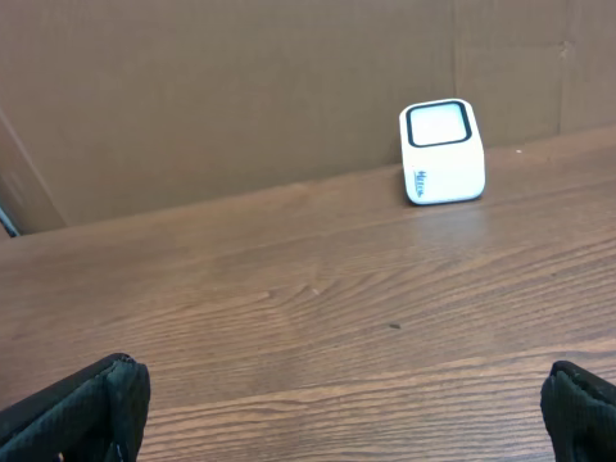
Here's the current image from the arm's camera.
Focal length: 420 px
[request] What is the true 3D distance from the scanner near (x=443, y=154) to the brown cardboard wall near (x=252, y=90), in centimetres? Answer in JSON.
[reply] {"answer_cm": 29}
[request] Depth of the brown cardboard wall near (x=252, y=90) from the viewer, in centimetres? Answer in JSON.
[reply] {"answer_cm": 60}
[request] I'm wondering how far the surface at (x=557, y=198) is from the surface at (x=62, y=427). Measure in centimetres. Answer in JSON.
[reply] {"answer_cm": 49}
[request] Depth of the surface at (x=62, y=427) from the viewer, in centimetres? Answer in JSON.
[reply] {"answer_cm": 7}
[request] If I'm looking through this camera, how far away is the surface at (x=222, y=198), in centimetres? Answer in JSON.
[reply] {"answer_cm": 65}
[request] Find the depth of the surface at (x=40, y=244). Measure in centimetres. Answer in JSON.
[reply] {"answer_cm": 66}
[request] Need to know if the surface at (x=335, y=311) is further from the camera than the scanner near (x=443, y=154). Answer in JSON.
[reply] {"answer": false}
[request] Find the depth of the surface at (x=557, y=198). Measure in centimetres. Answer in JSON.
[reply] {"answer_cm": 44}
